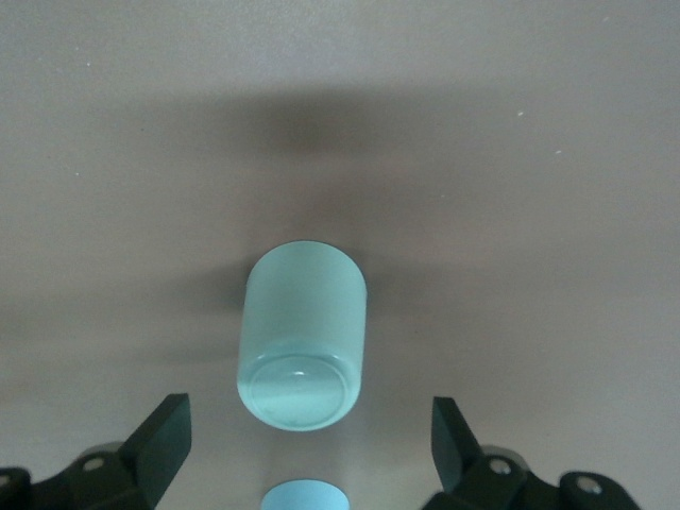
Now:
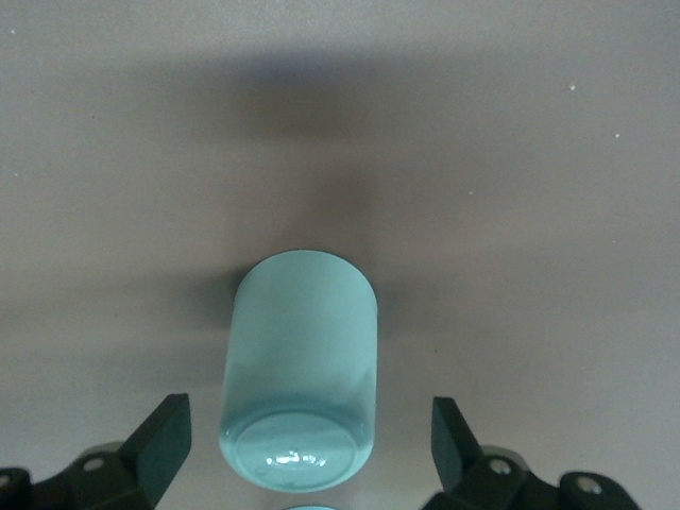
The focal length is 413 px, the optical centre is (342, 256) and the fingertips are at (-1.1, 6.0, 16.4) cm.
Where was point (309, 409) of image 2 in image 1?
[309, 354]
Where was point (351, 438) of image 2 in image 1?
[342, 378]
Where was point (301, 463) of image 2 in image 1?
[301, 403]
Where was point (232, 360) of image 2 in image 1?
[245, 328]
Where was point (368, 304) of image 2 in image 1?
[358, 285]
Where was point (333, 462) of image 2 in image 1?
[327, 402]
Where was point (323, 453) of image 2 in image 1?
[319, 393]
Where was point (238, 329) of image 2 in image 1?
[250, 304]
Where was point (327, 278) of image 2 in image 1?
[324, 263]
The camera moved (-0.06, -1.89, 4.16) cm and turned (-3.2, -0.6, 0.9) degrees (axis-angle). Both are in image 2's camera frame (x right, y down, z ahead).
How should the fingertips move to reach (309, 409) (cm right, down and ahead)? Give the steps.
Match in image 1: (309, 354)
Lens distortion: small
Without the rotation = (309, 354) rotated by (3.2, 0.6, -0.9) degrees = (315, 330)
Shift in y = 330 − 409 = -79 px
Pixels from centre = 330 − 256 = 74 px
Depth = (focal length × move down − pixels from centre × move ahead) ÷ shift = (413 × (-1.89) − 74 × 4.16) ÷ (-79) = (-780.57 − 307.84) ÷ (-79) = -1088.41 ÷ (-79) = 13.8 cm
Right of the camera = (x − centre x) × depth ÷ focal length = (309 − 342) × 13.8 ÷ 413 = -1.1 cm
Down from the camera = (y − centre y) × depth ÷ focal length = (409 − 256) × 13.8 ÷ 413 = 5.1 cm
Offset = (right, down, depth) − fingertips = (-1.1, 5.1, 13.8) − (-1.1, 6.0, 16.4) = (0.0, -0.9, -2.6) cm
Is that point where the fingertips would close? maybe
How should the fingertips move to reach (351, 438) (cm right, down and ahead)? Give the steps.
Match in image 1: (342, 378)
Lens distortion: small
Without the rotation = (342, 378) rotated by (3.2, 0.6, -0.9) degrees = (348, 353)
Shift in y = 353 − 438 = -85 px
Pixels from centre = 353 − 256 = 97 px
Depth = (focal length × move down − pixels from centre × move ahead) ÷ shift = (413 × (-1.89) − 97 × 4.16) ÷ (-85) = (-780.57 − 403.52) ÷ (-85) = -1184.09 ÷ (-85) = 13.9 cm
Right of the camera = (x − centre x) × depth ÷ focal length = (351 − 342) × 13.9 ÷ 413 = 0.3 cm
Down from the camera = (y − centre y) × depth ÷ focal length = (438 − 256) × 13.9 ÷ 413 = 6.1 cm
Offset = (right, down, depth) − fingertips = (0.3, 6.1, 13.9) − (-1.1, 6.0, 16.4) = (1.4, 0.1, -2.5) cm
Is that point where the fingertips would close? yes
